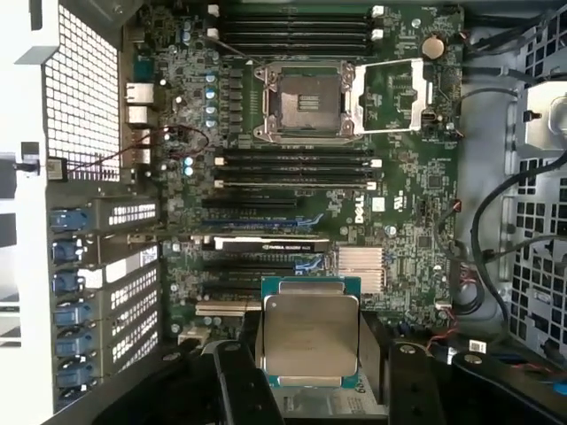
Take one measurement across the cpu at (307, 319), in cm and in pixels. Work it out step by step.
True span: about 4.9 cm
Endpoints: (307, 278), (307, 385)
Span in pixels = 385 - 278 = 107 px
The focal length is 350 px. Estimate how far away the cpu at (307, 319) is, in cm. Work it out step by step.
Distance from the camera = focal length * true span / span in pixels = 350 * 4.9 / 107 = 16.0 cm
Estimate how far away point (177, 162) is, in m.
0.335
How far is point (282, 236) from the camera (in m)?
0.270
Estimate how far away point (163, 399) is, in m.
0.095
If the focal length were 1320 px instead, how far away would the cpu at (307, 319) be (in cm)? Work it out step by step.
Distance from the camera = focal length * true span / span in pixels = 1320 * 4.9 / 107 = 60.4 cm
